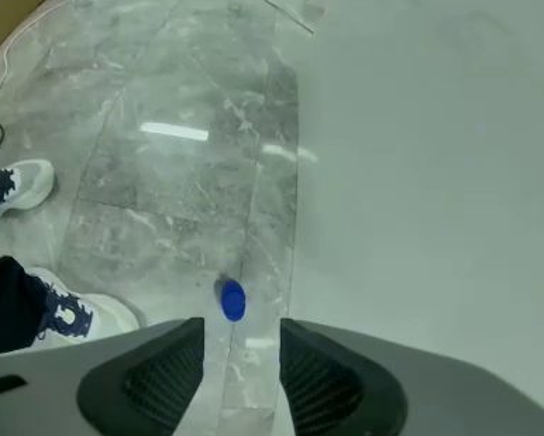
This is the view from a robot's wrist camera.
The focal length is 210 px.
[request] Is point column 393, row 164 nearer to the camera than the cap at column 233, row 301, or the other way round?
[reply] point column 393, row 164
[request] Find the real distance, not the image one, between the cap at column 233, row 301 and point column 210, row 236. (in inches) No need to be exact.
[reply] 5
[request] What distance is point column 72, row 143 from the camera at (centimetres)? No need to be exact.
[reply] 36
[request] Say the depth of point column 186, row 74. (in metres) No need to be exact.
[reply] 0.47
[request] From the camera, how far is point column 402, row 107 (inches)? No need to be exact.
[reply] 8
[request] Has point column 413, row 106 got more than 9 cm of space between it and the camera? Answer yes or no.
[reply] yes
